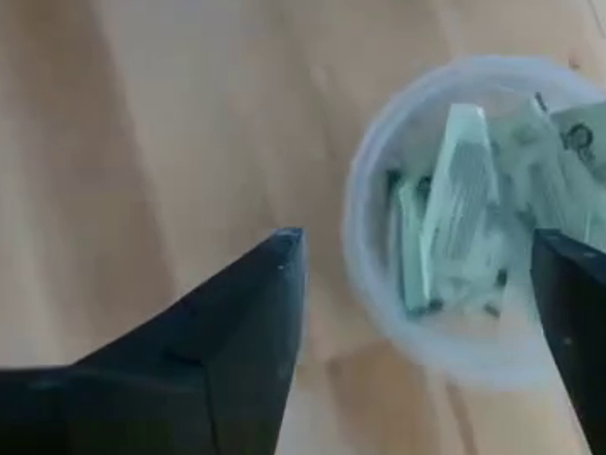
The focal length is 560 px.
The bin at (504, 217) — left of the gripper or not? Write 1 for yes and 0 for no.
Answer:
0
